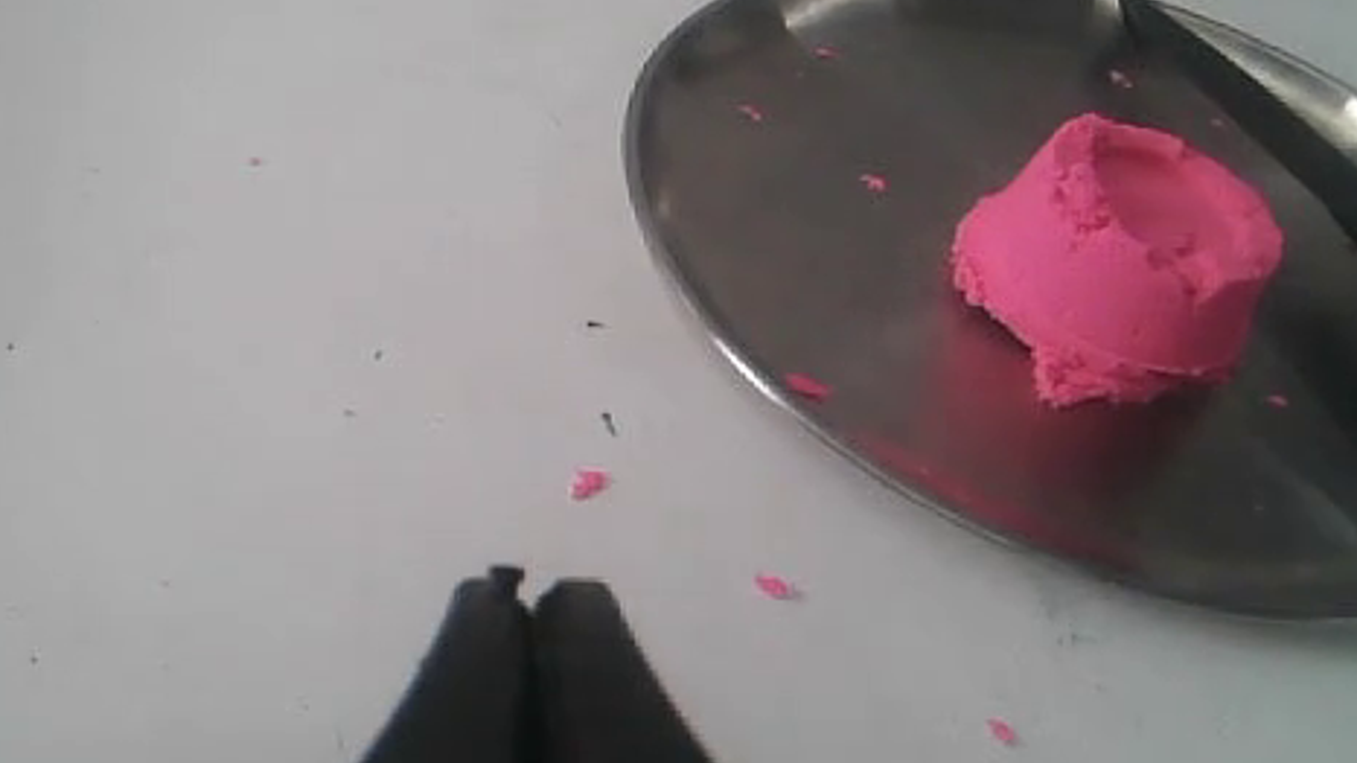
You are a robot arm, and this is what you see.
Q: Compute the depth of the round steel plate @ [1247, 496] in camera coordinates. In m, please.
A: 0.331m.
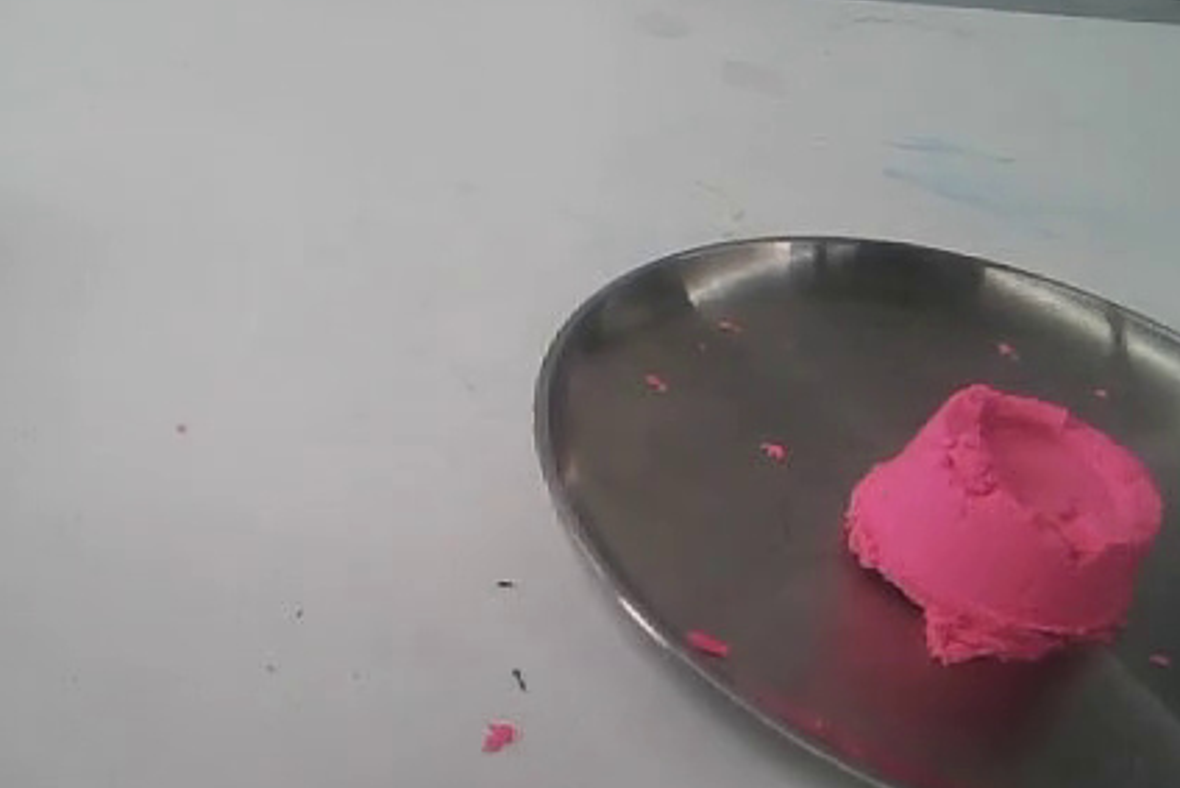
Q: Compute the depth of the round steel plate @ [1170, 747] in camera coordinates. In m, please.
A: 0.334m.
